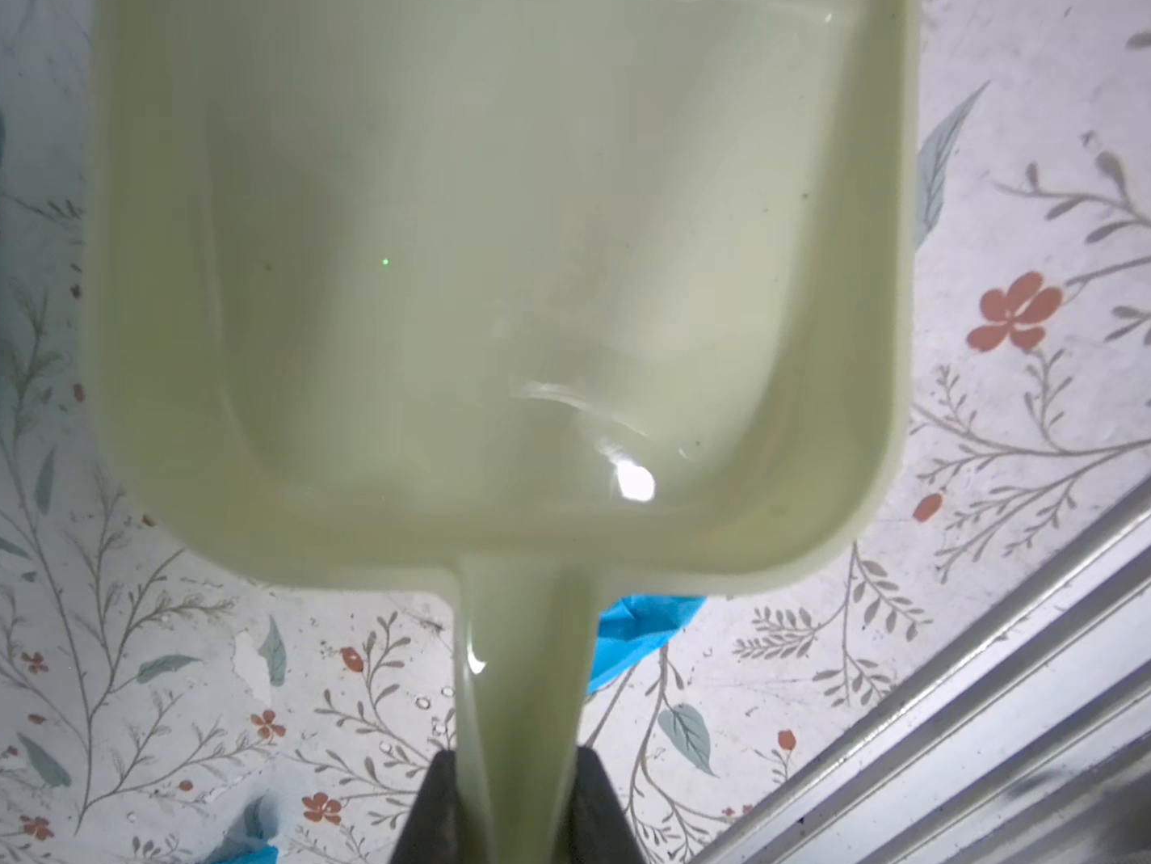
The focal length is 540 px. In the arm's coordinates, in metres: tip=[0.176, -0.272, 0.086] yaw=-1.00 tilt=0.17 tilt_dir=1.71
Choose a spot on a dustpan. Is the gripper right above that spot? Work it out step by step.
Dustpan: pixel (637, 187)
Spot straight below the gripper: (508, 785)
Error right in the image ≈ 0.017 m
Error up in the image ≈ 0.091 m
Image right, in the arm's axes = (cos(yaw), sin(yaw)) = (cos(-1.00), sin(-1.00)) = (0.540, -0.841)
Image up, in the arm's axes = (-sin(yaw), cos(yaw)) = (0.841, 0.540)
Move = error right × image right + error up × image up = 0.017 × (0.540, -0.841) + 0.091 × (0.841, 0.540) = (0.086, 0.035) m
Goal = tip + move = (0.176, -0.272) + (0.086, 0.035) = (0.262, -0.237) m
Distance to move = √(0.086² + 0.035²) = 0.093 m
Lined up (within 0.02 m)? 0.093 ≥ 0.02, so no
